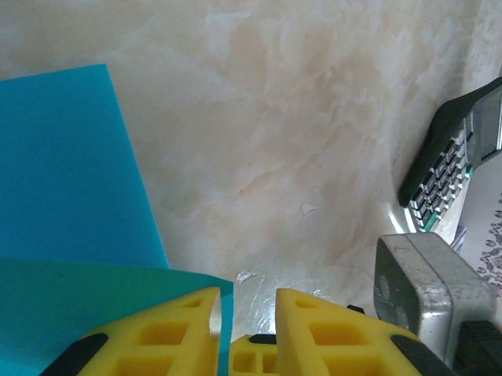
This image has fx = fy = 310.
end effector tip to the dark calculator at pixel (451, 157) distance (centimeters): 26.4
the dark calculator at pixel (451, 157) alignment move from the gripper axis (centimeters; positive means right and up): (18.2, -2.1)
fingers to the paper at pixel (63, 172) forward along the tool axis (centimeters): 0.5
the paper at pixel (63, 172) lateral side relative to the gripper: left
